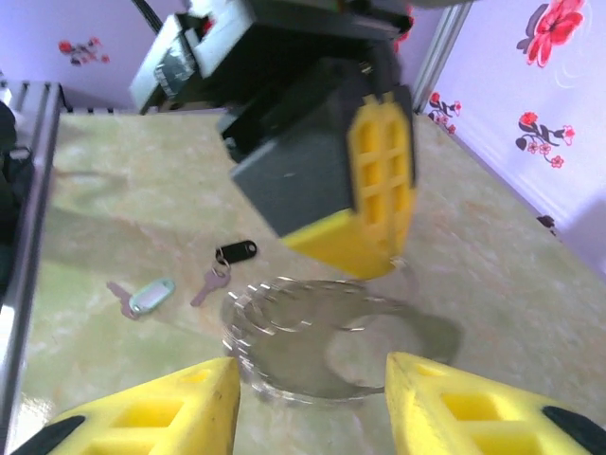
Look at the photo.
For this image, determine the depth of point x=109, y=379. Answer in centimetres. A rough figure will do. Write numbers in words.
thirty-one centimetres
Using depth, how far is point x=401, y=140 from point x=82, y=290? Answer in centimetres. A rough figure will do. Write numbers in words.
thirty-five centimetres
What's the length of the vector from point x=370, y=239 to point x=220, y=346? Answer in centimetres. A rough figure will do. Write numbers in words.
twenty-seven centimetres
